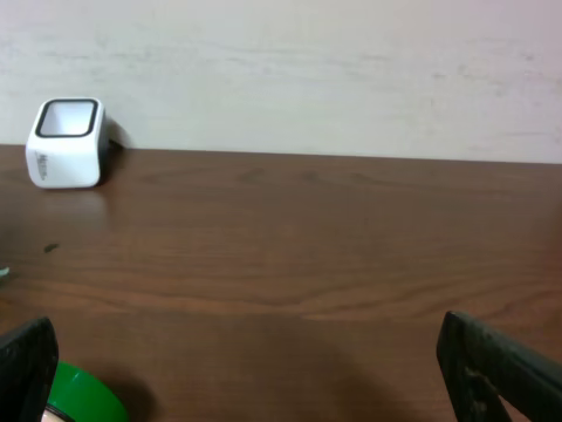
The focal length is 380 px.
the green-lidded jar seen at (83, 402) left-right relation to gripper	left
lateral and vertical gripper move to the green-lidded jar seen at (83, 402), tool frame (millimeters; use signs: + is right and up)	(-79, -96)
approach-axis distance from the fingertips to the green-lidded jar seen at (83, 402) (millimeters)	60
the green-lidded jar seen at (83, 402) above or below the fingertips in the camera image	below
